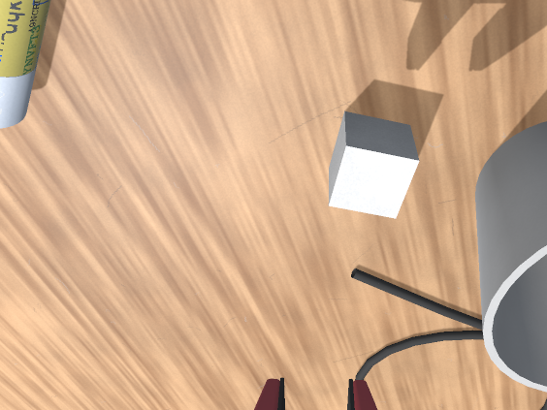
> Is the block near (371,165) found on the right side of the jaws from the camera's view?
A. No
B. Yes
B
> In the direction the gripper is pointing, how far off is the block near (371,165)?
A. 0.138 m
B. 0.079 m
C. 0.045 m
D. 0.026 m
B
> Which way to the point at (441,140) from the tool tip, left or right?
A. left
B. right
B
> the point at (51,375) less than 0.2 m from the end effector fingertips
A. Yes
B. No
B
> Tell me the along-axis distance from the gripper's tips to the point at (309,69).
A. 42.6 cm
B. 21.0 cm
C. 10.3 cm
C
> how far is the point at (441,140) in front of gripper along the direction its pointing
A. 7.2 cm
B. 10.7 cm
B
